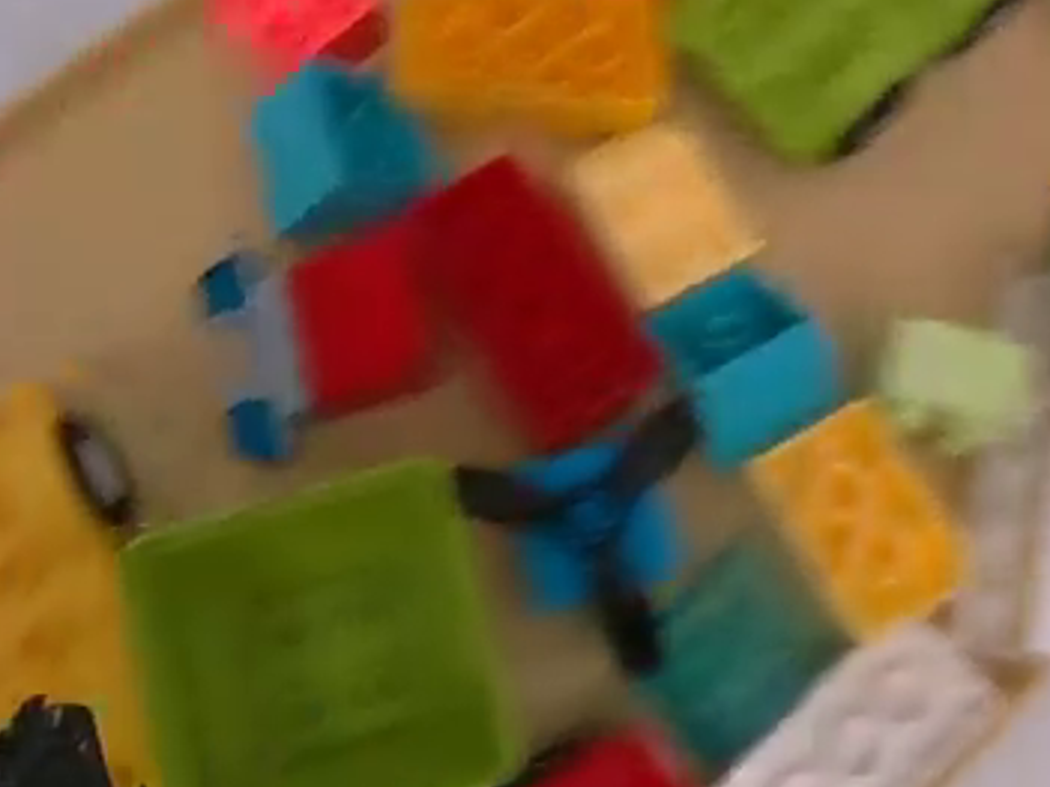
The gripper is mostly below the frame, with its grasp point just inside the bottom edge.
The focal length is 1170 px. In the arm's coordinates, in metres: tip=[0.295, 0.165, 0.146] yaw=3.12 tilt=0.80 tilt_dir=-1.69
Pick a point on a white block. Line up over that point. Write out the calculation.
White block: at (854, 758)
Spot straight below the gripper: (588, 762)
Gap right in the image ≈ 0.059 m
Gap up in the image ≈ 0.000 m
Image right, in the arm's axes = (cos(yaw), sin(yaw)) = (cos(3.12), sin(3.12)) = (-1.000, 0.022)
Image up, in the arm's axes = (-sin(yaw), cos(yaw)) = (-0.022, -1.000)
Move = gap right × image right + gap up × image up = 0.059 × (-1.000, 0.022) + 0.000 × (-0.022, -1.000) = (-0.059, 0.001) m
New position = tip + move = (0.295, 0.165) + (-0.059, 0.001) = (0.236, 0.166) m
Length of the move = √((-0.059)² + 0.001²) = 0.059 m
Lined up to begin with (within 0.02 m)? 0.059 ≥ 0.02, so no
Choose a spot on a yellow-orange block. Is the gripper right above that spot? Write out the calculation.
Yellow-orange block: at (860, 516)
Spot straight below the gripper: (588, 762)
Gap right in the image ≈ 0.061 m
Gap up in the image ≈ 0.052 m
Image right, in the arm's axes = (cos(yaw), sin(yaw)) = (cos(3.12), sin(3.12)) = (-1.000, 0.022)
Image up, in the arm's axes = (-sin(yaw), cos(yaw)) = (-0.022, -1.000)
Move = gap right × image right + gap up × image up = 0.061 × (-1.000, 0.022) + 0.052 × (-0.022, -1.000) = (-0.062, -0.051) m
New position = tip + move = (0.295, 0.165) + (-0.062, -0.051) = (0.233, 0.114) m
Length of the move = √((-0.062)² + (-0.051)²) = 0.080 m
Lined up (within 0.02 m)? 0.080 ≥ 0.02, so no
